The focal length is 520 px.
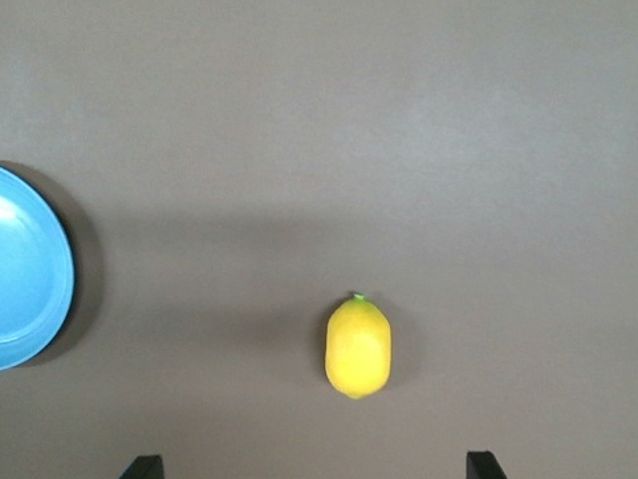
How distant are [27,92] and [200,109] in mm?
157

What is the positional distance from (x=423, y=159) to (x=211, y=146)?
0.191 m

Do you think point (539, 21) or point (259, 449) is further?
point (259, 449)

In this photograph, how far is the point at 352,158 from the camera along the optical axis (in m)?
0.465

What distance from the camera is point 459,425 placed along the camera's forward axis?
483 mm

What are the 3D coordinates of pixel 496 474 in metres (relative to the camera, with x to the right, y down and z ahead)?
(0.046, 0.060, 0.126)

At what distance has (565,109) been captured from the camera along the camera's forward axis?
1.462ft

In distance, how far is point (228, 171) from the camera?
475 mm

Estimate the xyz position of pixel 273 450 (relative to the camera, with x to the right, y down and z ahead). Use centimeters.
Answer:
(-4.5, 20.9, 50.0)

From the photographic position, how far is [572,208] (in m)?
0.454

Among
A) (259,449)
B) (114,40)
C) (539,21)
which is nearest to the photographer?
(539,21)

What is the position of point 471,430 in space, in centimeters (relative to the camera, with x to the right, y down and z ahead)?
(14.9, 18.7, 48.2)

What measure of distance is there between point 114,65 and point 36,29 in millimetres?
74

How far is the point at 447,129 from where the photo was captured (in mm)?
456

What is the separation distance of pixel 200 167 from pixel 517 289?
1.023 feet

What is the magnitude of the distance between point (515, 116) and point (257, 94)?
22.8 cm

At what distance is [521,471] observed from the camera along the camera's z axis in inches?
18.99

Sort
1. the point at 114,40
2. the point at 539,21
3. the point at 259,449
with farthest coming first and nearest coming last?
the point at 259,449 → the point at 114,40 → the point at 539,21

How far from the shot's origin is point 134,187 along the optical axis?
483 millimetres

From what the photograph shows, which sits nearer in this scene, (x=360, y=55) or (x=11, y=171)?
(x=360, y=55)

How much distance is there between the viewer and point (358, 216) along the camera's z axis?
1.542 ft

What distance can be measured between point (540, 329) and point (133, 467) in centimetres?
41.9

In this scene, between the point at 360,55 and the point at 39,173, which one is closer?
the point at 360,55
